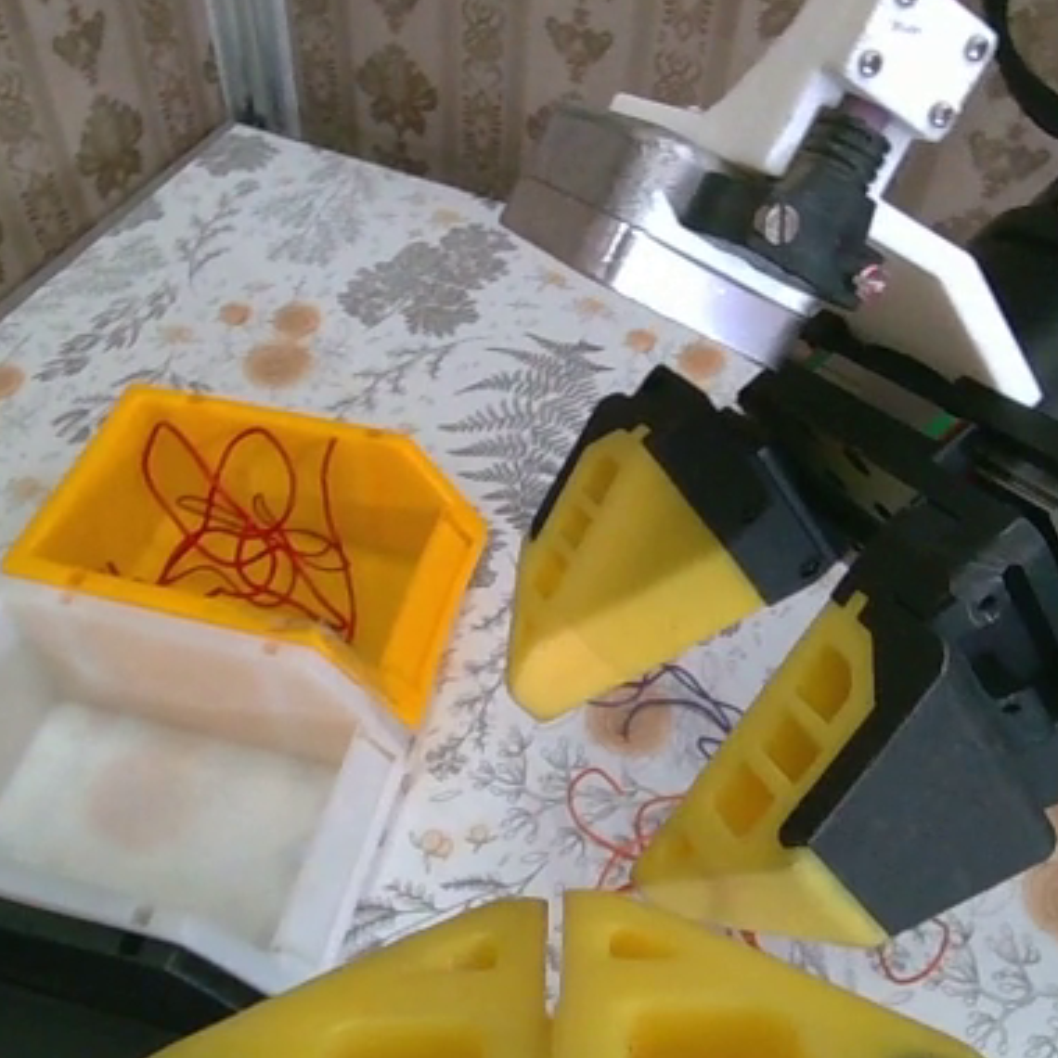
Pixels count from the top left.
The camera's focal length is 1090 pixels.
range to the orange bin:
540 millimeters.
the orange bin actual length:
183 millimeters.
